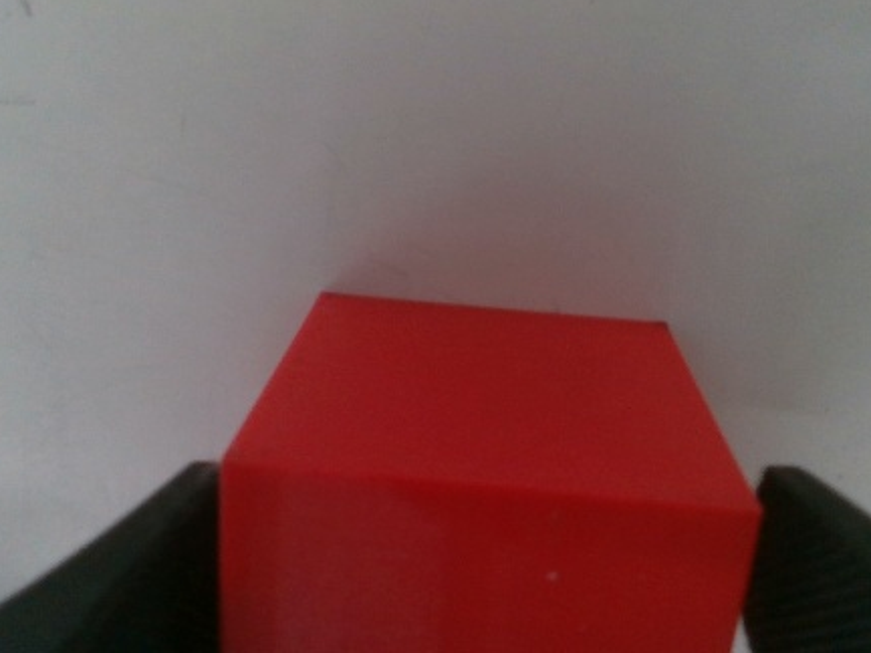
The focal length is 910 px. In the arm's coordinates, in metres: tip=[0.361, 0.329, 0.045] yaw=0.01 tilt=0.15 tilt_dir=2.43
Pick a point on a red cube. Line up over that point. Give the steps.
Red cube: pixel (488, 472)
Going straight down, the gripper lands at: (487, 532)
Gap right in the image ≈ 0.001 m
Gap up in the image ≈ 0.021 m
Image right, in the arm's axes = (cos(yaw), sin(yaw)) = (cos(0.01), sin(0.01)) = (1.000, 0.010)
Image up, in the arm's axes = (-sin(yaw), cos(yaw)) = (-0.010, 1.000)
Move = gap right × image right + gap up × image up = 0.001 × (1.000, 0.010) + 0.021 × (-0.010, 1.000) = (0.001, 0.021) m
Goal = tip + move = (0.361, 0.329) + (0.001, 0.021) = (0.362, 0.350) m
Length of the move = √(0.001² + 0.021²) = 0.021 m
Lined up before the move (within 0.02 m)? 0.021 ≥ 0.02, so no
